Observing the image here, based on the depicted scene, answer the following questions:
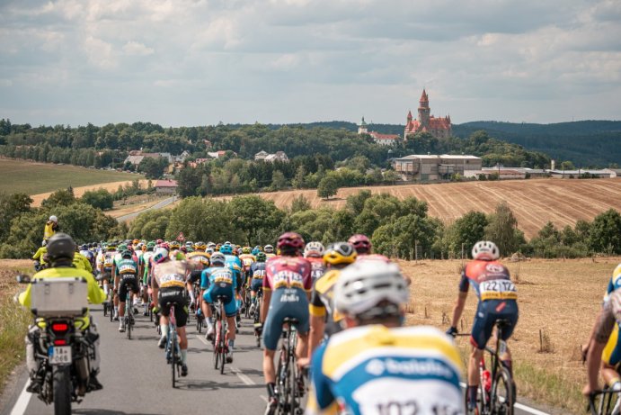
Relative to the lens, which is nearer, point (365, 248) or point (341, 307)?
point (341, 307)

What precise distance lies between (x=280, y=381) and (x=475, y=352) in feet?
7.28

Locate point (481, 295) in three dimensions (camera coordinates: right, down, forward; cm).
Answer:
(180, 93, 954)

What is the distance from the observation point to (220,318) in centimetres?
1452

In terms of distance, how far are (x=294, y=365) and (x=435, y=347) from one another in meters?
6.14

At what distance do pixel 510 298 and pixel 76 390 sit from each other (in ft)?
15.4

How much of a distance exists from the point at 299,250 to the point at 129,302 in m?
9.48

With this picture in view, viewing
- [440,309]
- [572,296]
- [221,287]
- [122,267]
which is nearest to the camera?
[221,287]

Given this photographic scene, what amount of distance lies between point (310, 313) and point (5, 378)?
6.21 metres

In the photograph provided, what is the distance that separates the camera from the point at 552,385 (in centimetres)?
1270

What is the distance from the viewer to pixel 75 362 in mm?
9406

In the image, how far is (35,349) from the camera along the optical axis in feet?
31.2

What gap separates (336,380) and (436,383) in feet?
1.52

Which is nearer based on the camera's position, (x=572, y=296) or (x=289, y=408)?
(x=289, y=408)

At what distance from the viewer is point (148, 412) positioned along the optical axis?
10.9 m

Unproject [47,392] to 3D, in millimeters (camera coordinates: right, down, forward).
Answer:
(-2733, 1912, 9383)

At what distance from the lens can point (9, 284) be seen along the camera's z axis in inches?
1387

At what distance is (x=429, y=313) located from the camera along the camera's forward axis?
2625 centimetres

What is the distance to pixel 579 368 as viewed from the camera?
16.7m

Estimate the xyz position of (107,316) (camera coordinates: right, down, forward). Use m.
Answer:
(-5.49, 2.94, 24.44)

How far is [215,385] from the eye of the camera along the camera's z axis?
13070mm

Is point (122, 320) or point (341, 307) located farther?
point (122, 320)

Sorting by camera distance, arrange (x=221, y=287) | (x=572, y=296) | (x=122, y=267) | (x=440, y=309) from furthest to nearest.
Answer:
(x=572, y=296)
(x=440, y=309)
(x=122, y=267)
(x=221, y=287)
